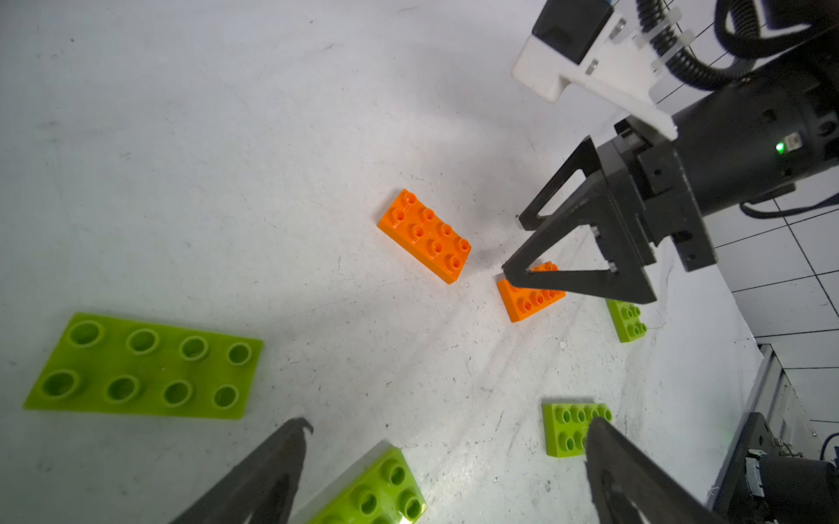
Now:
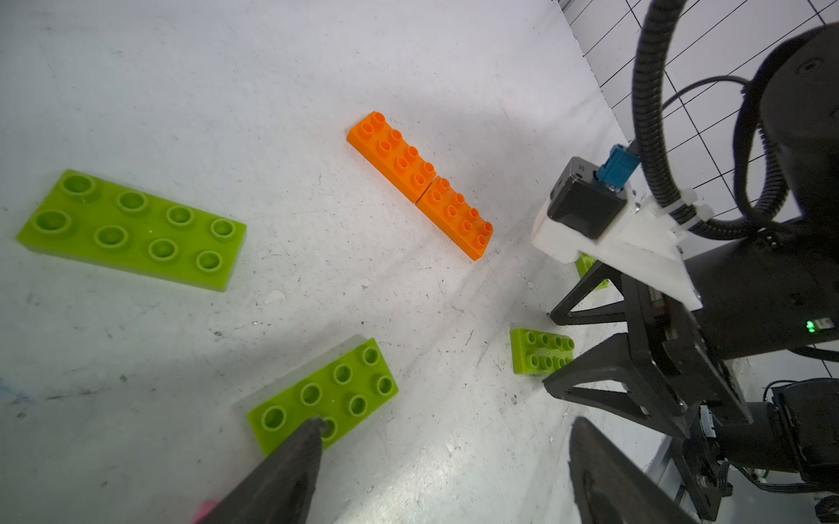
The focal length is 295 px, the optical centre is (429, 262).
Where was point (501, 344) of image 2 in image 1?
[533, 423]
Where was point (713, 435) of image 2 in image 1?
[762, 494]
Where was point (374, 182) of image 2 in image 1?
[396, 255]
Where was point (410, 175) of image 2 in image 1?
[434, 244]
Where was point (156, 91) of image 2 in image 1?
[167, 193]
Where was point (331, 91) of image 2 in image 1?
[349, 155]
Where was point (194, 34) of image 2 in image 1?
[206, 117]
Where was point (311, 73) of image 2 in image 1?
[328, 138]
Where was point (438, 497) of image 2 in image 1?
out of view
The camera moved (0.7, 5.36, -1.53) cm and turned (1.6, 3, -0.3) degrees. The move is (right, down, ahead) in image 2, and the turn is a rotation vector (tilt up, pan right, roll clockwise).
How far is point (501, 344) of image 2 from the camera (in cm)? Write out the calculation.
Match in image 1: (533, 423)
Lens distortion: small, but non-square pixels can throw off triangulation
Depth ≈ 22.3 cm
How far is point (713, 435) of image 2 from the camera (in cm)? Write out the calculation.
Match in image 1: (762, 494)
Lens distortion: small, but non-square pixels can throw off triangulation
Depth ≈ 33.5 cm
